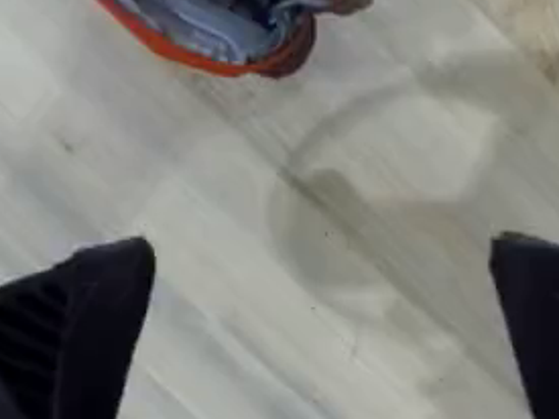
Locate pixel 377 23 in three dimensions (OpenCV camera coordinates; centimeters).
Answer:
(5.1, -9.8, 38.7)

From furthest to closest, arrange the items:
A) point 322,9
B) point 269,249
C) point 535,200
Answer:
point 269,249 > point 535,200 > point 322,9

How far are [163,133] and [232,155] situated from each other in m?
0.041

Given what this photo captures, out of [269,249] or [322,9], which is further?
[269,249]

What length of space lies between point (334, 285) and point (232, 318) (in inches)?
2.51

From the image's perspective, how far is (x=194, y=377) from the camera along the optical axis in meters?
0.450

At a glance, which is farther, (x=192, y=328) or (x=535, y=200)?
(x=192, y=328)

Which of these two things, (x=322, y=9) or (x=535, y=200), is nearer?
(x=322, y=9)

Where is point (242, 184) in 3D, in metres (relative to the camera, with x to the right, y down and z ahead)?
(-0.020, -0.014, 0.419)

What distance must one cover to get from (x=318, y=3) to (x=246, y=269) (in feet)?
0.517

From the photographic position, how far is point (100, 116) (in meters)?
0.426

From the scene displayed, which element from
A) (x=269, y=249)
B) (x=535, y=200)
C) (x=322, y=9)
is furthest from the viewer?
(x=269, y=249)

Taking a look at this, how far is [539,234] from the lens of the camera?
0.395 m

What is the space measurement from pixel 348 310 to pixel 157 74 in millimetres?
170

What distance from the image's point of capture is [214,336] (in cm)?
44.2

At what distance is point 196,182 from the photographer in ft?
1.391

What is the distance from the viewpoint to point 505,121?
38.6 cm

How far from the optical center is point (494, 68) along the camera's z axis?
0.381 m

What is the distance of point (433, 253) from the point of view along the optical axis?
407 millimetres

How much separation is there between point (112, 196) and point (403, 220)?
6.58 inches

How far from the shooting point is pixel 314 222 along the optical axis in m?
0.416

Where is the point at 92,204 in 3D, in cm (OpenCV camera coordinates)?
(-10.8, -0.3, 43.8)

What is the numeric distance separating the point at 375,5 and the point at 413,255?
0.137 m
